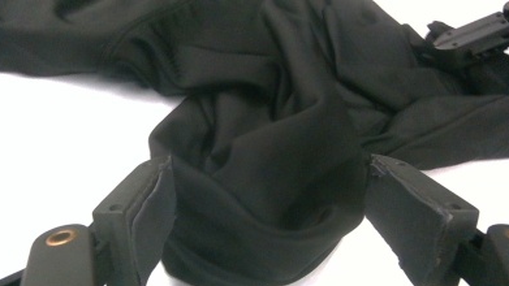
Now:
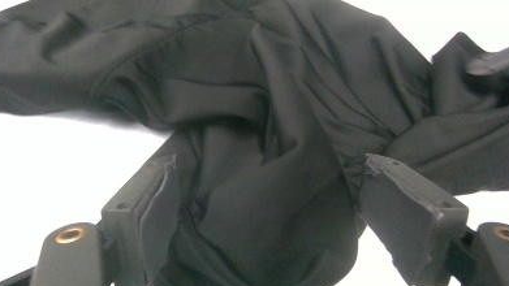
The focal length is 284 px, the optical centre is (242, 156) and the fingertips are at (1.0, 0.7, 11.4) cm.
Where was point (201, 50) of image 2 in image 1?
[214, 18]
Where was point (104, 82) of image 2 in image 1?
[119, 43]
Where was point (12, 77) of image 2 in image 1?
[24, 35]
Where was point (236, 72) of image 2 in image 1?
[248, 41]
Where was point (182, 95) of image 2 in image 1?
[196, 62]
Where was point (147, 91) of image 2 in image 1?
[161, 55]
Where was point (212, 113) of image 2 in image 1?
[226, 80]
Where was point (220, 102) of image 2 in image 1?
[233, 69]
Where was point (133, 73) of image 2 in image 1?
[148, 35]
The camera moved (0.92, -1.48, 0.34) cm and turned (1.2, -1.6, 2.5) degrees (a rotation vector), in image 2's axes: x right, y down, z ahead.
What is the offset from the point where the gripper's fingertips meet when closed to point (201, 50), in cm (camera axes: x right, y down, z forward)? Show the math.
In image 1: (214, 18)
Lens distortion: small
Without the rotation = (214, 18) rotated by (-1.2, 1.6, -2.5) degrees = (216, 27)
Disparity in y = 27 - 50 = -23 px
Pixels from centre = 27 - 156 = -129 px
Depth = (focal length * move down - pixels from centre * move ahead) / disparity = (284 * (-1.48) - (-129) * 0.34) / (-23) = (-420.32 - (-43.86)) / (-23) = -376.46 / (-23) = 16.4 cm
Right of the camera = (x - centre x) * depth / focal length = (201 - 242) * 16.4 / 284 = -2.4 cm
Down from the camera = (y - centre y) * depth / focal length = (50 - 156) * 16.4 / 284 = -6.1 cm
From the fingertips = (right, down, depth) - fingertips = (-2.4, -6.1, 16.4) - (1.0, 0.7, 11.4) = (-3.4, -6.8, 5.0) cm
Between the fingers? no
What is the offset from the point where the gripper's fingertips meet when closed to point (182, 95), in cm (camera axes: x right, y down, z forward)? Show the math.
In image 1: (196, 62)
Lens distortion: small
Without the rotation = (196, 62) rotated by (-1.2, 1.6, -2.5) degrees = (201, 71)
Disparity in y = 71 - 95 = -24 px
Pixels from centre = 71 - 156 = -85 px
Depth = (focal length * move down - pixels from centre * move ahead) / disparity = (284 * (-1.48) - (-85) * 0.34) / (-24) = (-420.32 - (-28.9)) / (-24) = -391.42 / (-24) = 16.3 cm
Right of the camera = (x - centre x) * depth / focal length = (182 - 242) * 16.3 / 284 = -3.4 cm
Down from the camera = (y - centre y) * depth / focal length = (95 - 156) * 16.3 / 284 = -3.5 cm
From the fingertips = (right, down, depth) - fingertips = (-3.4, -3.5, 16.3) - (1.0, 0.7, 11.4) = (-4.4, -4.2, 4.9) cm
Between the fingers? no
